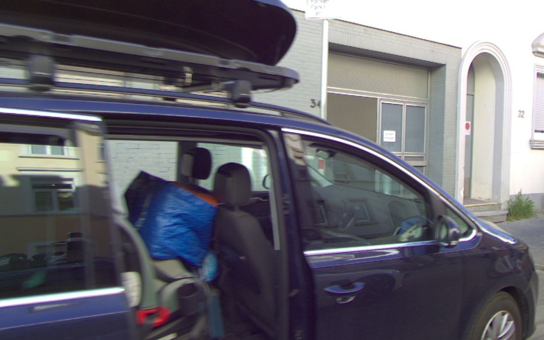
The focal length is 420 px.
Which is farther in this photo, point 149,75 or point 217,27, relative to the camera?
point 217,27

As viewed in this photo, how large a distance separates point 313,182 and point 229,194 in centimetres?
179

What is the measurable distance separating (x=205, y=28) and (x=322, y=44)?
2.08 metres

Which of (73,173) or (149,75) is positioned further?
(149,75)

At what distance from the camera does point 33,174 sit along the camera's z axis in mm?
1348

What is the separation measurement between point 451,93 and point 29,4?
748 centimetres

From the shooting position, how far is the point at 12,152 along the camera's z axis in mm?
1396

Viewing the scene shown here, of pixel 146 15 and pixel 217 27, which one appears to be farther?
pixel 217 27

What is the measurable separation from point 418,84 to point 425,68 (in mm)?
366

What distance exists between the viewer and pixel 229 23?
2624mm

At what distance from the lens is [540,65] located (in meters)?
9.39

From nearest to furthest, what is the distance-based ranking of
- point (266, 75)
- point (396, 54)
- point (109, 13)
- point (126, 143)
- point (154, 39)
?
point (126, 143)
point (266, 75)
point (109, 13)
point (154, 39)
point (396, 54)

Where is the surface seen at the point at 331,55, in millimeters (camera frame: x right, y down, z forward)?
(1023, -1901, 7088)

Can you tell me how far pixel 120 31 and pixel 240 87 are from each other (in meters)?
0.98

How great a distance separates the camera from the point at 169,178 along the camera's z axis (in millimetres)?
3070

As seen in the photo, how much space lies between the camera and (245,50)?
2.69 metres

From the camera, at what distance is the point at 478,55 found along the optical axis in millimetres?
8940

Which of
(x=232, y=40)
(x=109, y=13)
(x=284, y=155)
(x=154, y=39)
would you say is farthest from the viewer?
(x=232, y=40)

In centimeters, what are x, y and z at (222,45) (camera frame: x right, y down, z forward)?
(-31, -77, 269)

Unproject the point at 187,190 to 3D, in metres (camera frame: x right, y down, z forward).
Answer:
(-0.52, 0.12, 2.68)

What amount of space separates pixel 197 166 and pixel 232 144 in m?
0.83

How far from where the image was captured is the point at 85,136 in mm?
1423

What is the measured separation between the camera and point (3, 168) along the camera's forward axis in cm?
130
